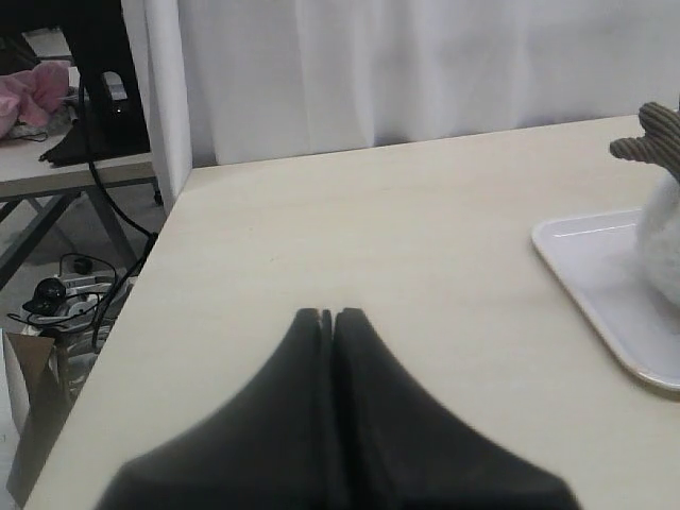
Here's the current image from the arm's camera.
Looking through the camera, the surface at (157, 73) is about 612 mm away.
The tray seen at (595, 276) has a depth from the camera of 425 mm.
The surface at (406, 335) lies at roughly 400 mm from the camera.
